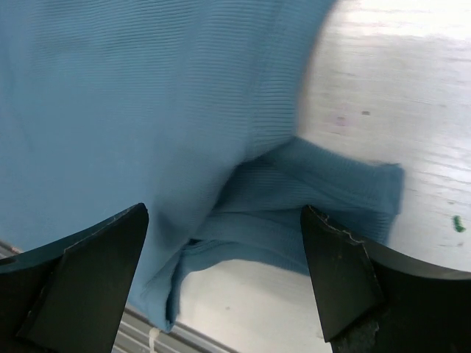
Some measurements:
[INFO] fingertips → the doubled-over shoulder strap at (316, 198): 4.7 cm
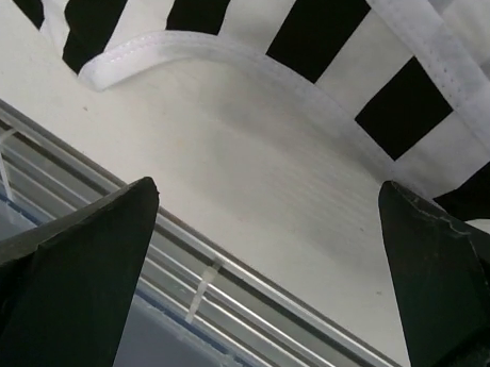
[INFO] fingertips → the white-trimmed strap at (423, 20): 7.6 cm
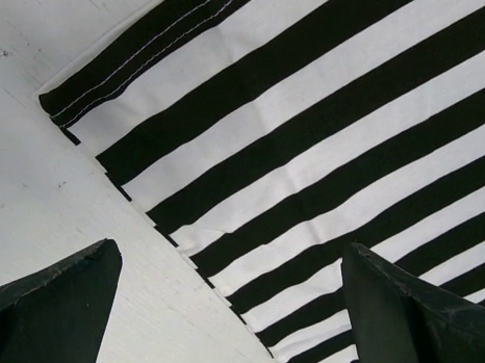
[INFO] fingertips → the striped hem at (334, 108): 9.6 cm
